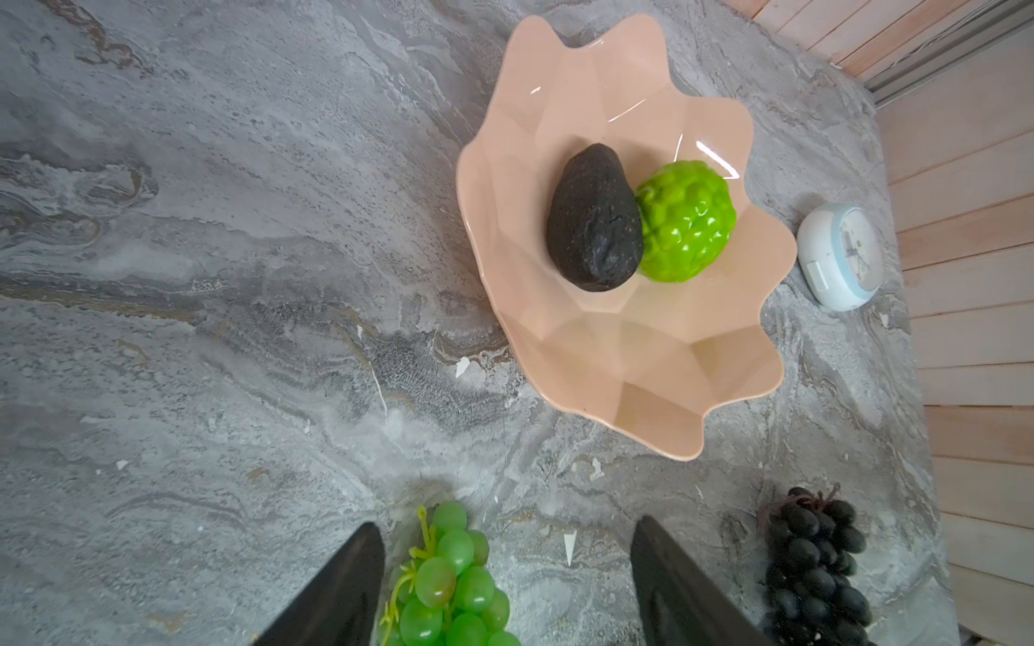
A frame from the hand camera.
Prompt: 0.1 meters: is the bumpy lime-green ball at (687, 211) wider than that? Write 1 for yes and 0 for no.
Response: 0

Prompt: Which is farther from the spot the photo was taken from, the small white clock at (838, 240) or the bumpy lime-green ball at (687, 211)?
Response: The small white clock is more distant.

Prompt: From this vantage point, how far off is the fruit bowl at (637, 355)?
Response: Approximately 25.4 centimeters.

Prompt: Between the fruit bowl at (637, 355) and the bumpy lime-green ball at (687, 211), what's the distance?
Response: Best guess: 9.3 centimeters.

